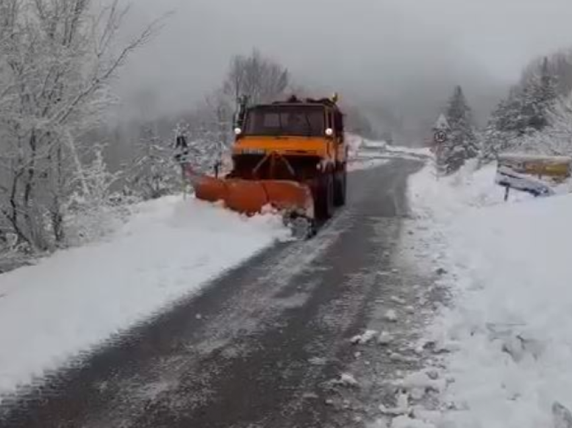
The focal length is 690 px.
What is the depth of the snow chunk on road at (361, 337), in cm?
588.7
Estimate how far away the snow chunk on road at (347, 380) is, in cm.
488.3
